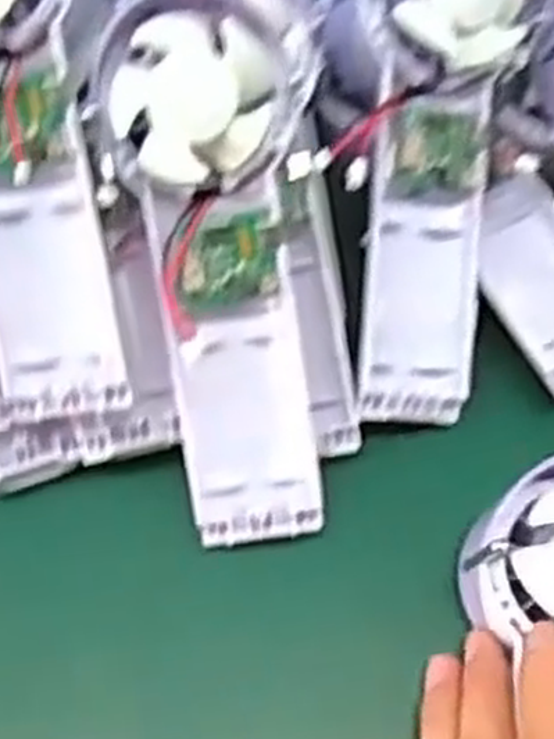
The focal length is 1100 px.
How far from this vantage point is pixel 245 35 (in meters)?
0.328

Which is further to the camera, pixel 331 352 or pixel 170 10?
pixel 331 352

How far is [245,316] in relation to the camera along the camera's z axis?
365 mm

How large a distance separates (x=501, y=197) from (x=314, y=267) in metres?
0.081

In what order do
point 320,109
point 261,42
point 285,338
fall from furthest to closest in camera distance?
point 320,109, point 285,338, point 261,42

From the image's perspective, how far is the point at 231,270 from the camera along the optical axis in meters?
0.355

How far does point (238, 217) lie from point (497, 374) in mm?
113

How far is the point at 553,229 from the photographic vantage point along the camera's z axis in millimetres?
408

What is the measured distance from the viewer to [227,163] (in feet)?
1.124

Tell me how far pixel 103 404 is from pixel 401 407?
10.4 centimetres

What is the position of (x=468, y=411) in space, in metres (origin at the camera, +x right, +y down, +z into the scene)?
(0.069, 0.015, 0.400)

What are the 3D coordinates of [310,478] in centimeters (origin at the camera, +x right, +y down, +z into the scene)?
(1.1, 3.6, 36.7)

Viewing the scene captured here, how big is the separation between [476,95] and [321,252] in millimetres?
77

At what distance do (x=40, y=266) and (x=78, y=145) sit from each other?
0.044 meters

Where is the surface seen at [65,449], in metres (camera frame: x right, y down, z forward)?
(-0.073, 0.027, 0.376)

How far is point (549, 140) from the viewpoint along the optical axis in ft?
1.366

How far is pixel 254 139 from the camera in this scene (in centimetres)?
34.1

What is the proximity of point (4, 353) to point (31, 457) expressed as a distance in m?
0.039

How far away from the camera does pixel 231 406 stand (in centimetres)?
37.2

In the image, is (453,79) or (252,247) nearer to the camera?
(252,247)

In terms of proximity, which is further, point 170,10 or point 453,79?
point 453,79

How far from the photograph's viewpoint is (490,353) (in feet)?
1.306

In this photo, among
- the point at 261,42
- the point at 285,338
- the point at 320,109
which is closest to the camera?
the point at 261,42
